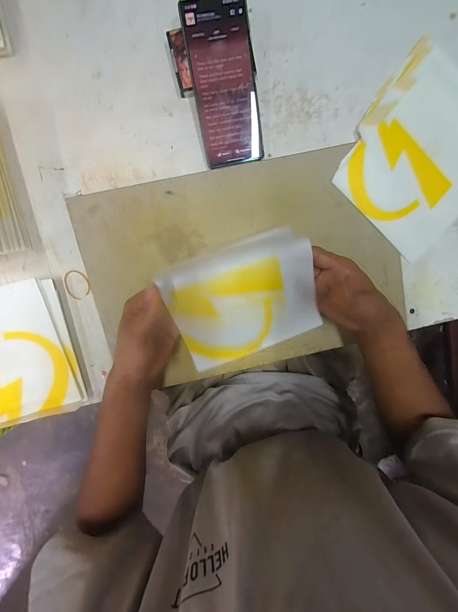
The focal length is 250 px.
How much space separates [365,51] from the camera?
0.324 meters

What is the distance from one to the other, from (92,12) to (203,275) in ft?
1.123

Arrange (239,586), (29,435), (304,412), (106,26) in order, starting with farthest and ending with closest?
(29,435) > (304,412) > (106,26) > (239,586)

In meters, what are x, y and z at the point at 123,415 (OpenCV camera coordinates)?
(-0.123, 0.129, 0.288)

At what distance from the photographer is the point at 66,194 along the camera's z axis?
321 mm

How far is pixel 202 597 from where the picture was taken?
0.646 ft

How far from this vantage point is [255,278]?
0.279 meters

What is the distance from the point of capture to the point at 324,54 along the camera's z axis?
0.320 meters

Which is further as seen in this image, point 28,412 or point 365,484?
point 28,412

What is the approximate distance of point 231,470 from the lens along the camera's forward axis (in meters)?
0.287

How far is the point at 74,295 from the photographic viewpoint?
34.1 cm

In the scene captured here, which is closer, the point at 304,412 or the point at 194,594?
the point at 194,594

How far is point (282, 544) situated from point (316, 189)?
0.389 meters

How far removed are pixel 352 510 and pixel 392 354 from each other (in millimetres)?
177

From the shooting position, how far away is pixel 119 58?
0.302 m

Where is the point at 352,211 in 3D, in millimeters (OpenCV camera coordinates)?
(172, -131, 342)

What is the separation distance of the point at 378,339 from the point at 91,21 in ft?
1.708

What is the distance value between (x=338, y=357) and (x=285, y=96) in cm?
43.3

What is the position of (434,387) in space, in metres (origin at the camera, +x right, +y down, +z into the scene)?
(0.260, 0.103, 0.311)

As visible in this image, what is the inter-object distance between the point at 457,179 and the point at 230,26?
14.07 inches

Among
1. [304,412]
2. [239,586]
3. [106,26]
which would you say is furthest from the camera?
[304,412]

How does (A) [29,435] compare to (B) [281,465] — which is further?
(A) [29,435]

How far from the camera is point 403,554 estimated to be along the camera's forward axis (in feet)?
0.641
